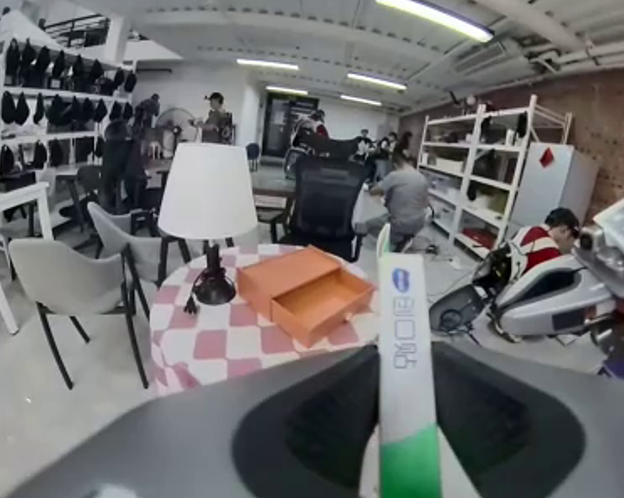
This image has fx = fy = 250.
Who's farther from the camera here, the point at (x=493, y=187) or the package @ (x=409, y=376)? point at (x=493, y=187)
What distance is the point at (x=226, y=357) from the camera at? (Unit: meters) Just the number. 0.496
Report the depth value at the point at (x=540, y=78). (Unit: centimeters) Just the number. 185.0
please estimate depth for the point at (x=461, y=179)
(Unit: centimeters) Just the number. 316.4
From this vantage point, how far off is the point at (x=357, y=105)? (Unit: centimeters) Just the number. 531.1
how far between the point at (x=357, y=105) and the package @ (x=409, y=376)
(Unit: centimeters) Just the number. 627.9
